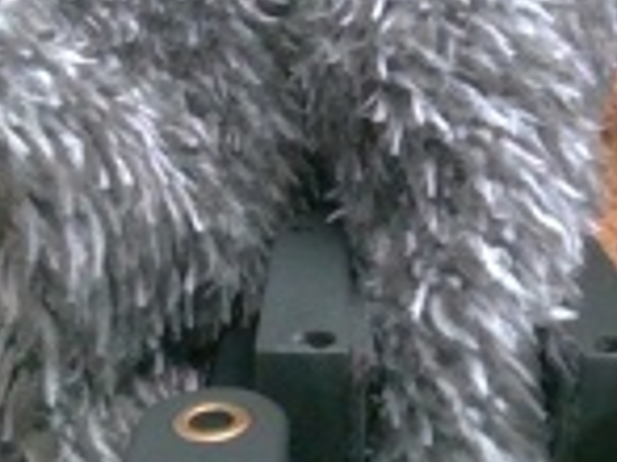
Q1. Give me the range from the camera to the fleece at (405, 220).
A1. ~0.087 m

Q2. How far away does the point at (417, 304) sit from the point where this was shot?
A2. ~0.083 m

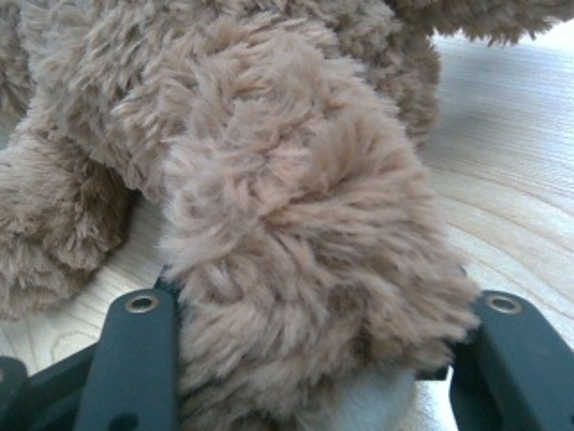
Q3. Give me the range from the camera to the point at (140, 259).
A3. ~0.161 m

Q4. How far away does the plush leg at (287, 234) sit from the point where this was shot?
A4. ~0.066 m

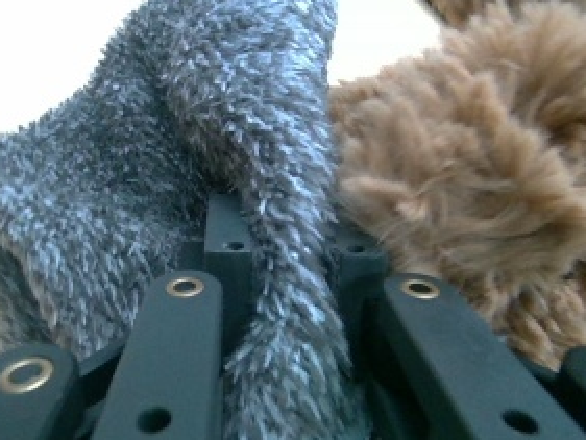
Q5. Give me the range from the camera to the point at (436, 301).
A5. ~0.074 m

Q6. How far away does the point at (572, 51) sit from the point where this was shot?
A6. ~0.093 m

